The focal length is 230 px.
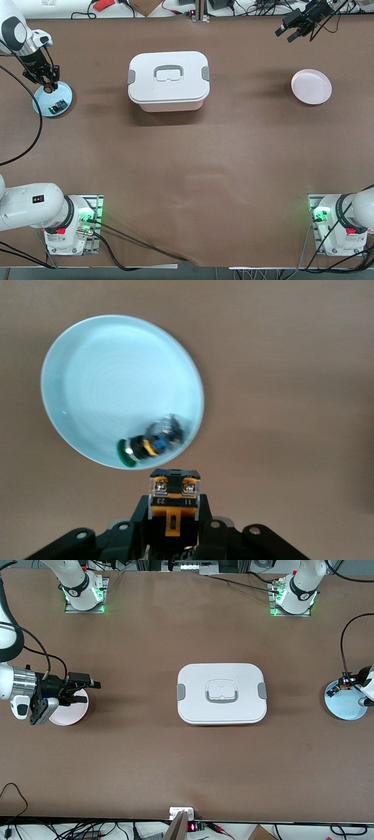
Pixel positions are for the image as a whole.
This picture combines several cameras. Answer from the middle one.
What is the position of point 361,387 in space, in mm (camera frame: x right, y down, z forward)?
(204, -41, 266)

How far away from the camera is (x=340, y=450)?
0.981 ft

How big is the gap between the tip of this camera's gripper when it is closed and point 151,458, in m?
0.132

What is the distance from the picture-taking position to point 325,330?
9.55 inches

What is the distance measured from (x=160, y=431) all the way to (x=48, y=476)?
19.6cm

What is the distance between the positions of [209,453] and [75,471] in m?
0.191

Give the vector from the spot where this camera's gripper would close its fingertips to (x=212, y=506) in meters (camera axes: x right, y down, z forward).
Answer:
(0.047, 0.064, 0.176)

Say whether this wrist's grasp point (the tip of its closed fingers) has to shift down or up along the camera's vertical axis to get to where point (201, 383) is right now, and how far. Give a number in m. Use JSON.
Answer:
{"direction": "up", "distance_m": 0.109}

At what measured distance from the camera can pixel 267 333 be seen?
9.65 inches

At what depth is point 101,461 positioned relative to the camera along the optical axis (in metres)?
0.293

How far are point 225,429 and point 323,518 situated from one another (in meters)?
0.219

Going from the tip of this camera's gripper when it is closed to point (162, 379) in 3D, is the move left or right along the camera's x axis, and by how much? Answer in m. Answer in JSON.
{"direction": "left", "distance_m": 0.020}

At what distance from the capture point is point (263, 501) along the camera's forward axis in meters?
0.335

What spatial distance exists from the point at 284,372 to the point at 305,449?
4.35 inches

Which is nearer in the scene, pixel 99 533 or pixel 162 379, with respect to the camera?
pixel 162 379

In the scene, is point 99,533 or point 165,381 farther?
point 99,533

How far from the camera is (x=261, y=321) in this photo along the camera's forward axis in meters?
0.241

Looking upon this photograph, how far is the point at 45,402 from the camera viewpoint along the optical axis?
262 millimetres

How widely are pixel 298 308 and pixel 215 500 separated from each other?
0.267m

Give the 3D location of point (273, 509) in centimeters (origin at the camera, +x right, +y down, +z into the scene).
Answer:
(12.9, 13.3, 34.1)

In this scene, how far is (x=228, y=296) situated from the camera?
232mm

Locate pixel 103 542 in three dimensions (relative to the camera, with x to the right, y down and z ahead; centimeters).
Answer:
(-4.1, 5.8, 10.8)

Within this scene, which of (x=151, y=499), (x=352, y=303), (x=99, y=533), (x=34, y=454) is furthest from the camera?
(x=99, y=533)

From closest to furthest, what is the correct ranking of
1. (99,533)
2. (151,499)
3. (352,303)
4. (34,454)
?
1. (151,499)
2. (352,303)
3. (34,454)
4. (99,533)

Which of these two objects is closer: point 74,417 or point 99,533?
point 74,417

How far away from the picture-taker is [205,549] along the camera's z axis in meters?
0.090
